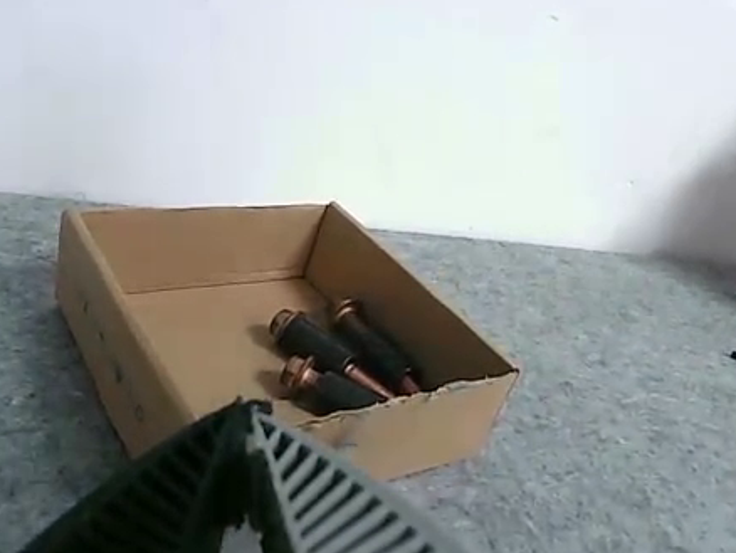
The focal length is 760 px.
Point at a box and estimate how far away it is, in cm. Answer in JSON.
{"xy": [168, 294], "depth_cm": 38.6}
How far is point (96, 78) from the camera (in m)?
0.425
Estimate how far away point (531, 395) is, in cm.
39.0
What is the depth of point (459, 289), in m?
0.472
